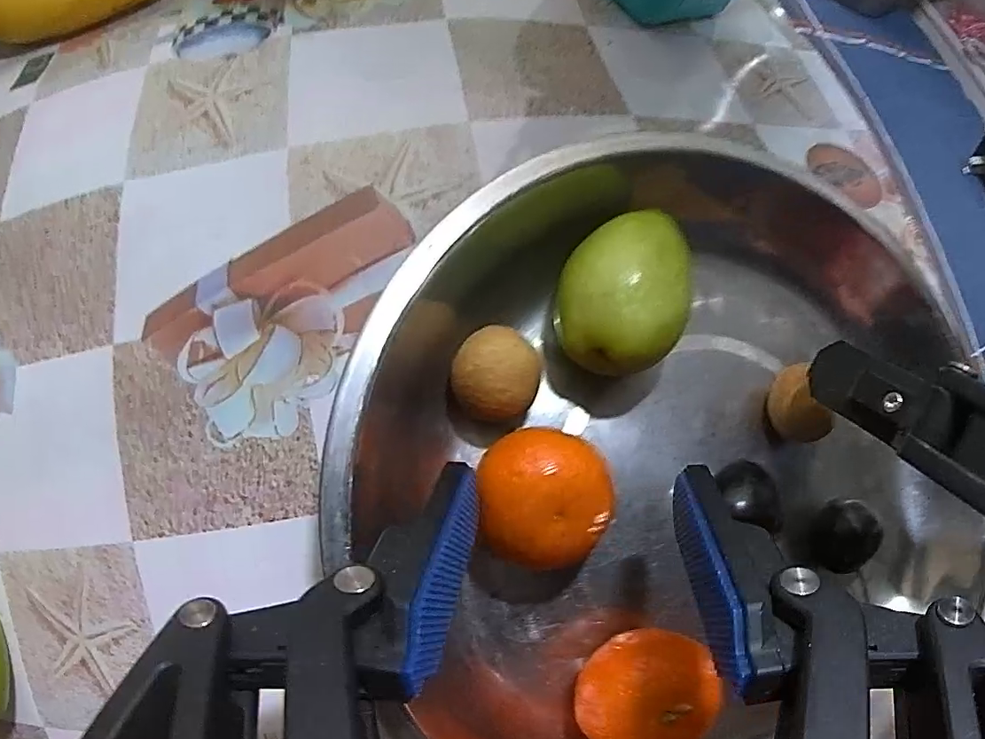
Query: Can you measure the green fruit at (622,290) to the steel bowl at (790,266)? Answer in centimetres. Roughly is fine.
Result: 9 centimetres
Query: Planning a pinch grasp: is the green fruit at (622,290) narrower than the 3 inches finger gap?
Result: yes
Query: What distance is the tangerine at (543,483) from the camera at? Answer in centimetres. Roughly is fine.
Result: 12 centimetres
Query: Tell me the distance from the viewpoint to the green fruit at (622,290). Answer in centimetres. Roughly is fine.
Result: 14 centimetres
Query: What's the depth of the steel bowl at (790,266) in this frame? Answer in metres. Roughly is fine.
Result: 0.20 metres
